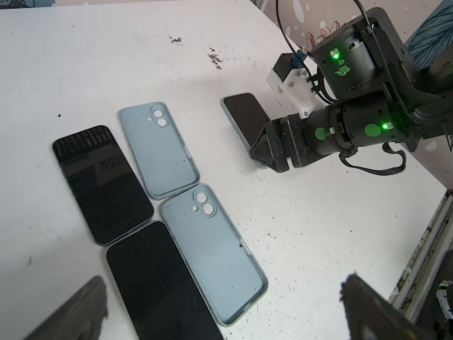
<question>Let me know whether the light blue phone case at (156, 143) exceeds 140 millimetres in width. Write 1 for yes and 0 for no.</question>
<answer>0</answer>
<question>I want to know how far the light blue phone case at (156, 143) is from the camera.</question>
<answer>Depth: 366 millimetres.</answer>
